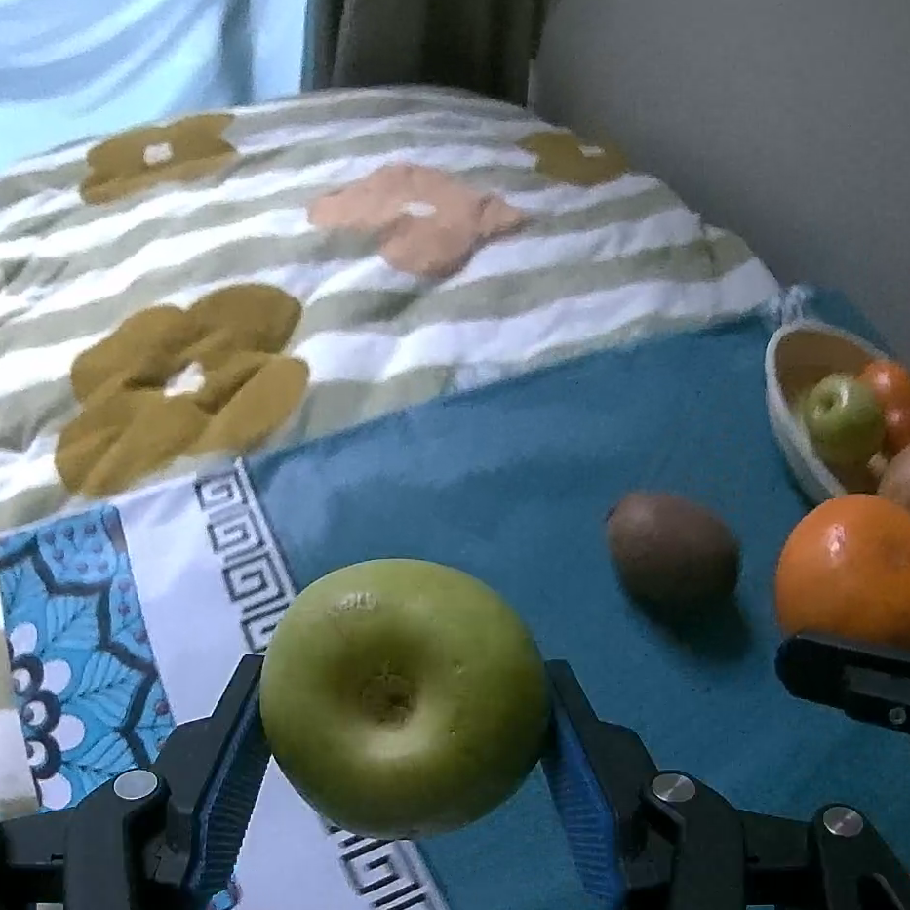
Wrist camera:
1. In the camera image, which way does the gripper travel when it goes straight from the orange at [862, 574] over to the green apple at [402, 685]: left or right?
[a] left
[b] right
[a]
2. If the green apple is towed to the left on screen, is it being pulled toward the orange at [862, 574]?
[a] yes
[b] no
[b]
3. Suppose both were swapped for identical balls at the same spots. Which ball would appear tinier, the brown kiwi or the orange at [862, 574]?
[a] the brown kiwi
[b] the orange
[a]
